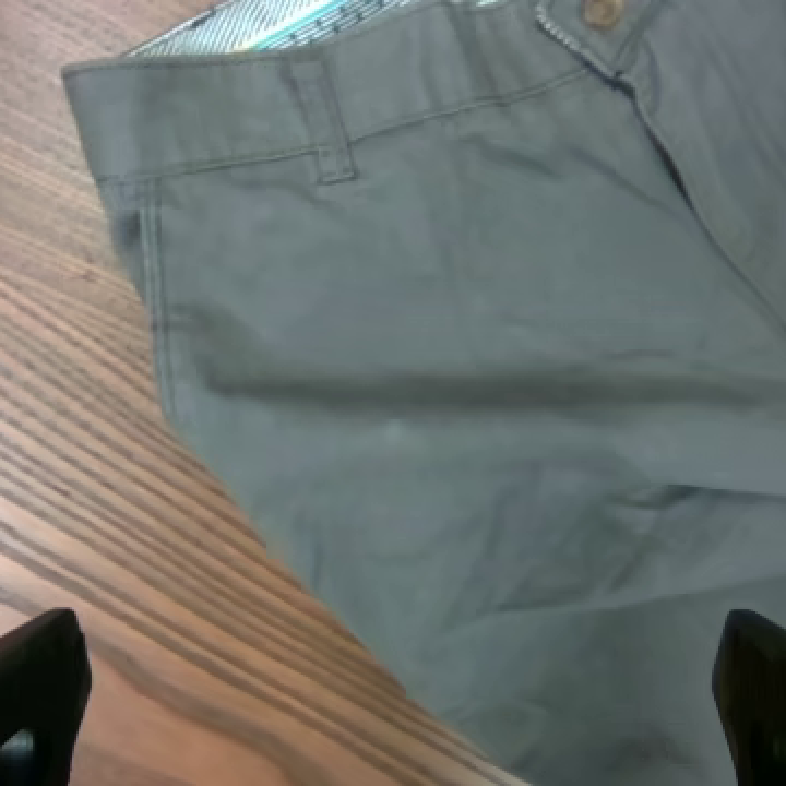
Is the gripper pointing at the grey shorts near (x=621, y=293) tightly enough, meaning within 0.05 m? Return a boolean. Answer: false
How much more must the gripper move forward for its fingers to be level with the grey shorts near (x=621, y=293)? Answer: approx. 0.207 m
